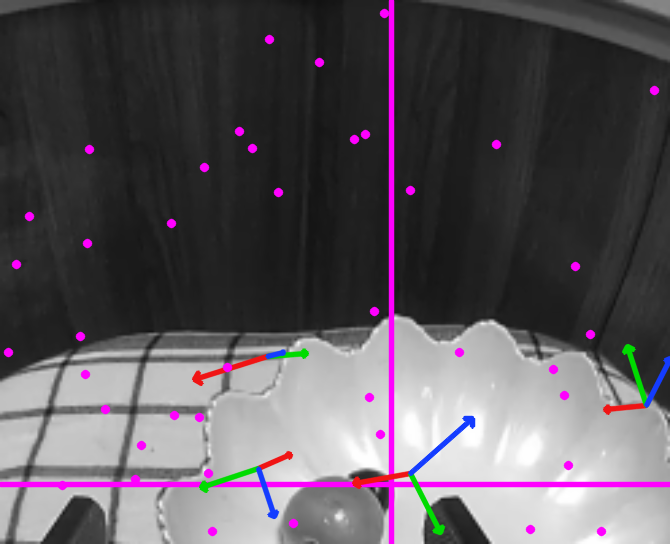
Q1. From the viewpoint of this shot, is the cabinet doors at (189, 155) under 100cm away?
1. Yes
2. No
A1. 1.

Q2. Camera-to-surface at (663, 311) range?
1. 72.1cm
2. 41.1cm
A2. 2.

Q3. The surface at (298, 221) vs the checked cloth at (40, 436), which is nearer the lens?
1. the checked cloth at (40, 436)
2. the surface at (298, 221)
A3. 1.

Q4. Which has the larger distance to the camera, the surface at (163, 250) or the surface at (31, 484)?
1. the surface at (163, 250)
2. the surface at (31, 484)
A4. 1.

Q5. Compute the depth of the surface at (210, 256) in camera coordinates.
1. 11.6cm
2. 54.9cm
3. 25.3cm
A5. 2.

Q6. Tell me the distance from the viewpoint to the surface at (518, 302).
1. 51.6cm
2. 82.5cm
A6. 1.

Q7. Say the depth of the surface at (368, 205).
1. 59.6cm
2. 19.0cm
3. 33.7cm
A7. 1.

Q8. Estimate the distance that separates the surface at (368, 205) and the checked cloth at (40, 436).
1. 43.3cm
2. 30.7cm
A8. 1.

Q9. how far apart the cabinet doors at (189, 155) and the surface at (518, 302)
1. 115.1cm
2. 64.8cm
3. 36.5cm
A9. 3.

